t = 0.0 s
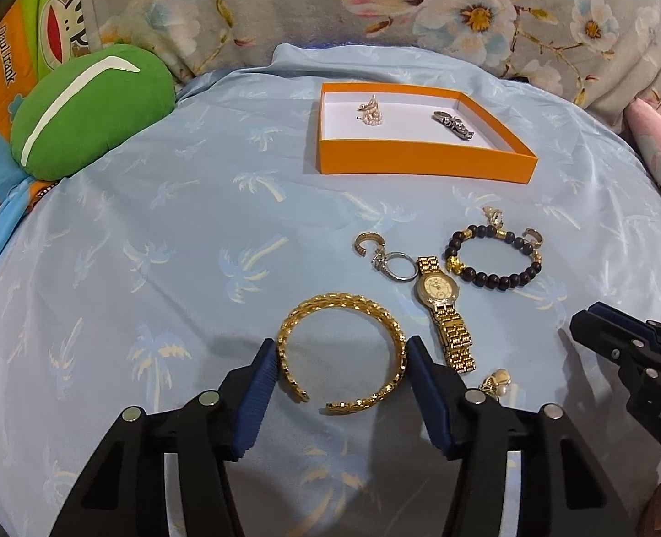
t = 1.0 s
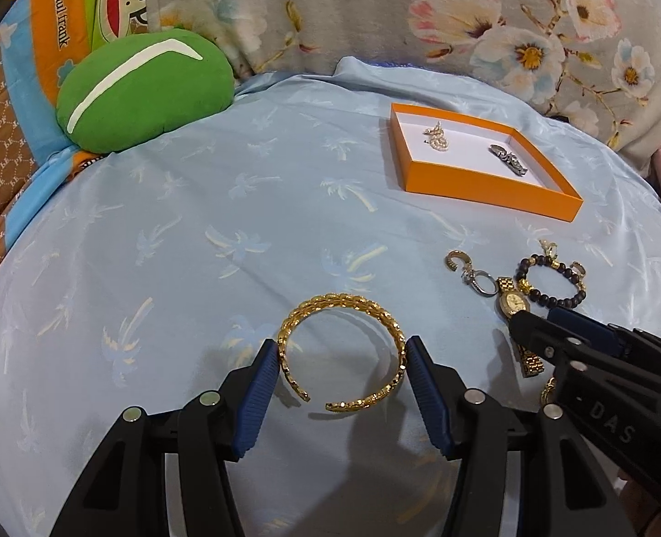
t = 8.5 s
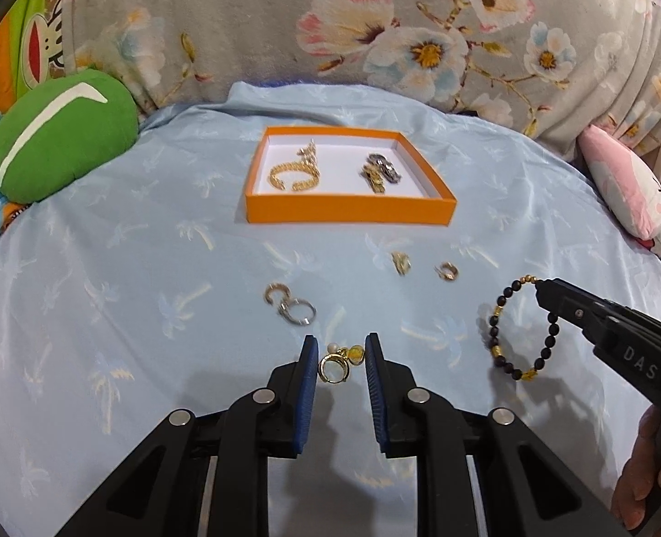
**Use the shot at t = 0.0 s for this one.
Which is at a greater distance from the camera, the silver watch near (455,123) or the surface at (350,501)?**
silver watch near (455,123)

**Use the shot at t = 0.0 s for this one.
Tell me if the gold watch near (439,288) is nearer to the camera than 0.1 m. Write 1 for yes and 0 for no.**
0

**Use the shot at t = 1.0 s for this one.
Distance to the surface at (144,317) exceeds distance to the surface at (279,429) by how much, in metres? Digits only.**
0.034

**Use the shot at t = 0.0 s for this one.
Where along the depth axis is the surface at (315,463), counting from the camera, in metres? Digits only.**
0.094

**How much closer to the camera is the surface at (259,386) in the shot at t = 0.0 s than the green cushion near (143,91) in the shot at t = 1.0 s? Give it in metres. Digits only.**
0.223

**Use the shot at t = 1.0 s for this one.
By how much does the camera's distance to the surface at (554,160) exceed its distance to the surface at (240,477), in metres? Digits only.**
0.227

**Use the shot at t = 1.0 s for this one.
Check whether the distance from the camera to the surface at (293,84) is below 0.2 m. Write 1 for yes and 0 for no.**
0

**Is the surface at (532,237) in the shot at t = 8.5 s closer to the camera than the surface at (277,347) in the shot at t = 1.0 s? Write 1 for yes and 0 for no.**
0

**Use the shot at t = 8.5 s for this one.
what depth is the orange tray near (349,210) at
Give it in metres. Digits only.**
0.256

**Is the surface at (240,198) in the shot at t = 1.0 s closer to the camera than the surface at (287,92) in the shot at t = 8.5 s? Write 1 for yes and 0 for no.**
1

